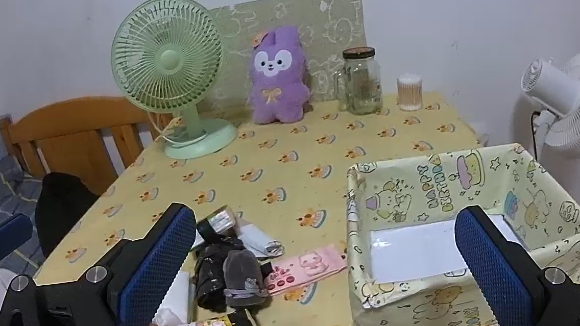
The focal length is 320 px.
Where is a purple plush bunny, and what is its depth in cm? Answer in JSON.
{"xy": [280, 95], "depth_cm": 70.2}
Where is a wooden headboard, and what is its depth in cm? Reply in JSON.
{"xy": [64, 129], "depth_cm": 83.0}
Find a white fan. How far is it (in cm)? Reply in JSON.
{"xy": [577, 95], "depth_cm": 60.1}
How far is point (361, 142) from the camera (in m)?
0.590
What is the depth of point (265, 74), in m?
0.704
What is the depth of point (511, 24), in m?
0.742
